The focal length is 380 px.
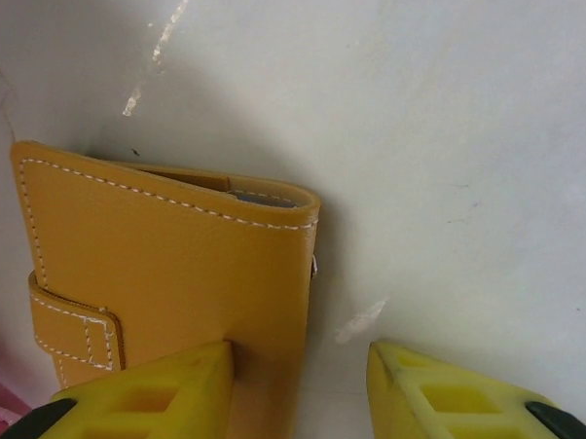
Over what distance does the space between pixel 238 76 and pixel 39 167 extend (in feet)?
0.160

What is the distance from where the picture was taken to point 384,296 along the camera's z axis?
88 millimetres

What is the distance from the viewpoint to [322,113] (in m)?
0.074

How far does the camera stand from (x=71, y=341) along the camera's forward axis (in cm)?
10.3

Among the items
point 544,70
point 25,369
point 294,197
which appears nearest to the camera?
point 544,70

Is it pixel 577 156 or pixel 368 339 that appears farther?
pixel 368 339

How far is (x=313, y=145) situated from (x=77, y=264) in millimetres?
64

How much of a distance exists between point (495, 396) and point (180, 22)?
91 mm

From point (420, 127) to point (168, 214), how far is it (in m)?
0.052

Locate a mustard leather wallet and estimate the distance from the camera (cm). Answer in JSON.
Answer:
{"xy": [171, 261], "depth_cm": 8.3}

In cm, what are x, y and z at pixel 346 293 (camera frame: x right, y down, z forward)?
(1.3, 1.8, 9.1)

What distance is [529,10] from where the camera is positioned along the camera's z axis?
57 millimetres

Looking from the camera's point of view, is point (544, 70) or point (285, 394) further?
point (285, 394)

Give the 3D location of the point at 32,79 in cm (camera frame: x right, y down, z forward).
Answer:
(-6.4, -3.5, 9.4)

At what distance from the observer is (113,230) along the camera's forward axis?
0.278 ft

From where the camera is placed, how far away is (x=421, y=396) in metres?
0.066

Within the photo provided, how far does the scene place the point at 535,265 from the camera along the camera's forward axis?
0.241 ft

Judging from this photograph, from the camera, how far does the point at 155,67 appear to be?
0.268ft
